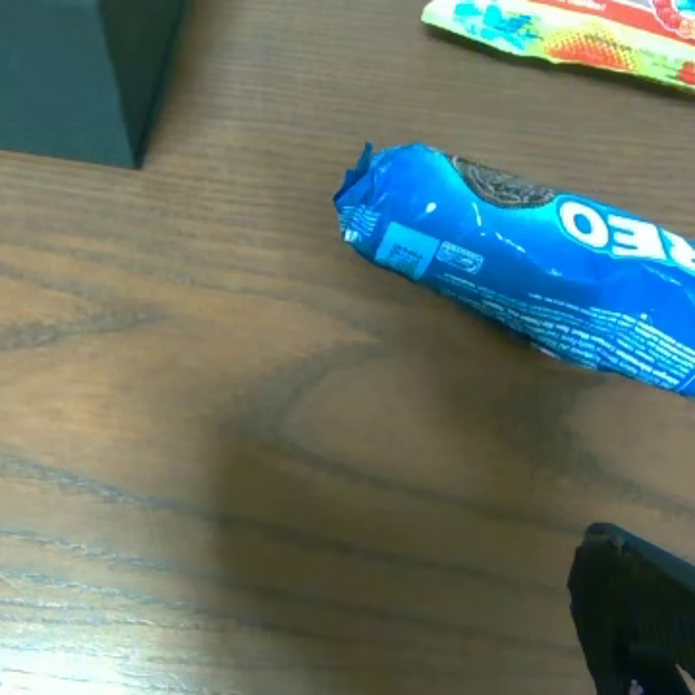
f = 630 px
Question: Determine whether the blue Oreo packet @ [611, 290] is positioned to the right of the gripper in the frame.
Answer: yes

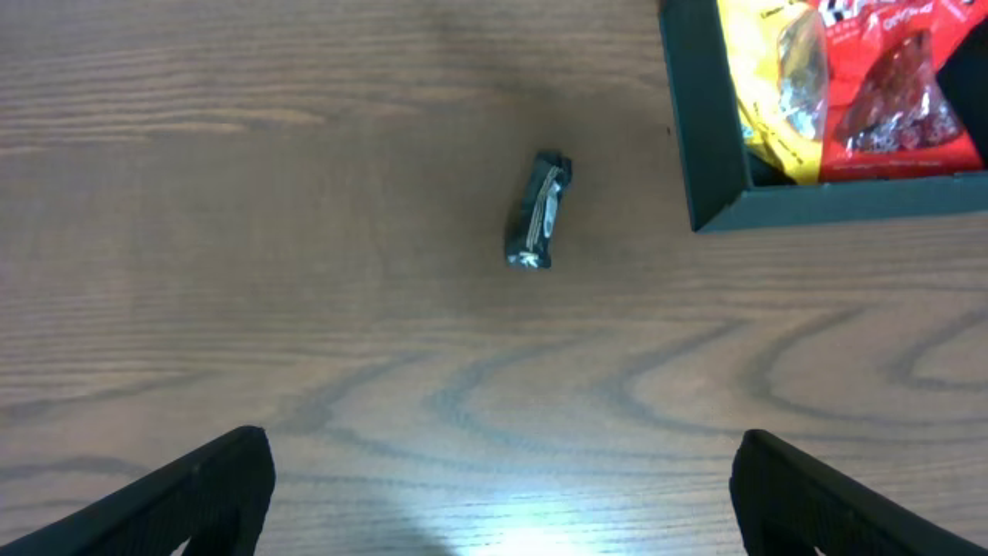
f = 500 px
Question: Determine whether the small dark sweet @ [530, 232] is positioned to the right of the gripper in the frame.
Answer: yes

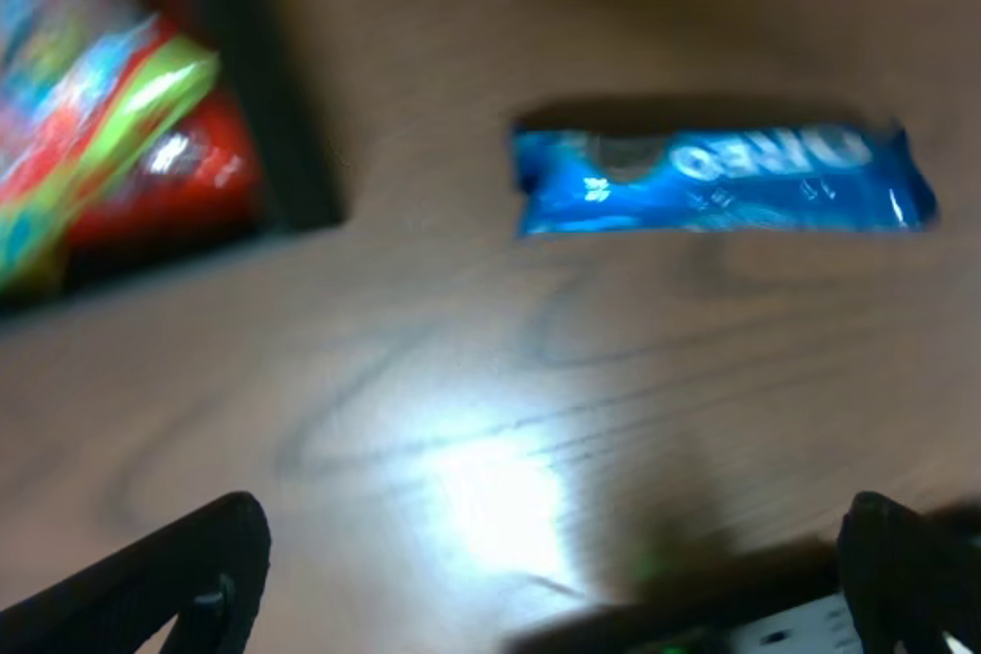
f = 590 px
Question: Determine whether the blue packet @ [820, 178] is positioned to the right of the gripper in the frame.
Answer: yes

